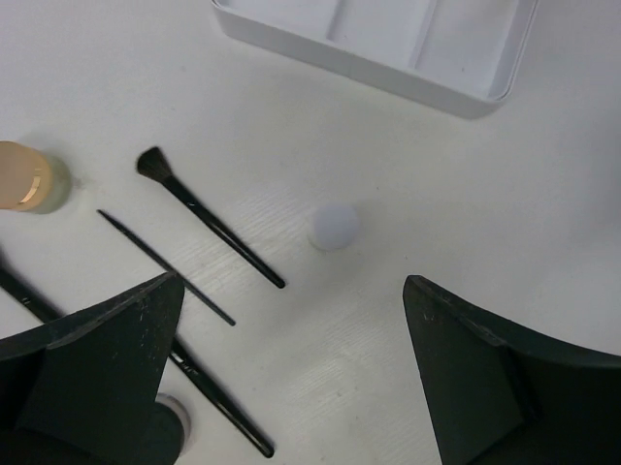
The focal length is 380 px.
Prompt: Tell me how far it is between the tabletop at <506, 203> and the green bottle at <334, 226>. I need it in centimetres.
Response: 16.4

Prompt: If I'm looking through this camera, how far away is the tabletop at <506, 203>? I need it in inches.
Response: 13.7

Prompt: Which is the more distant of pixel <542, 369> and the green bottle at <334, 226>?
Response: green bottle at <334, 226>

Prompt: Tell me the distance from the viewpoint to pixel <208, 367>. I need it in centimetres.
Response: 34.0

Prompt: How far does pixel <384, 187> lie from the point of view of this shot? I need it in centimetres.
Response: 34.7

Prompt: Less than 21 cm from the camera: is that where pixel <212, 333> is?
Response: Nope.

